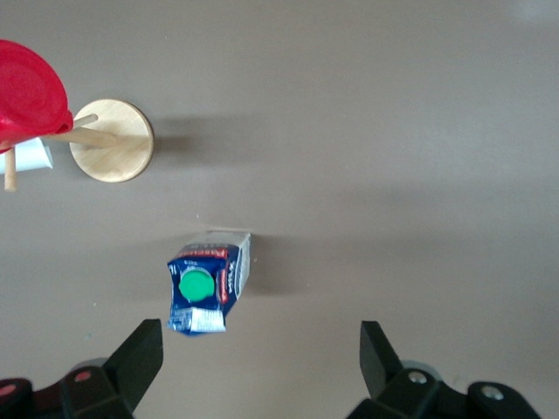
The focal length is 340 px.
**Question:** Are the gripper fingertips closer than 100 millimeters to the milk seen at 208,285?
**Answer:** No.

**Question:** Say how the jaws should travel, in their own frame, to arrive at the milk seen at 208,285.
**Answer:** Left by 67 millimeters, down by 28 millimeters and forward by 185 millimeters.

